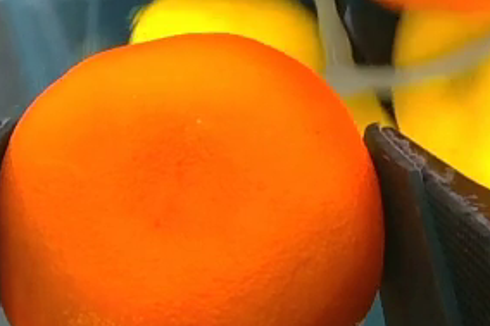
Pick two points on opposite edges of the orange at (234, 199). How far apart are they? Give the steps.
Real span ≈ 6.8 cm
Edge pixels: (3, 303), (363, 142)
Apparent span = √((363 - 3)² + (303 - 142)²) = 394 px
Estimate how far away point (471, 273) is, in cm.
8.9
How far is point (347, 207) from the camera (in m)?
0.111
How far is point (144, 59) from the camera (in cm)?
12.1
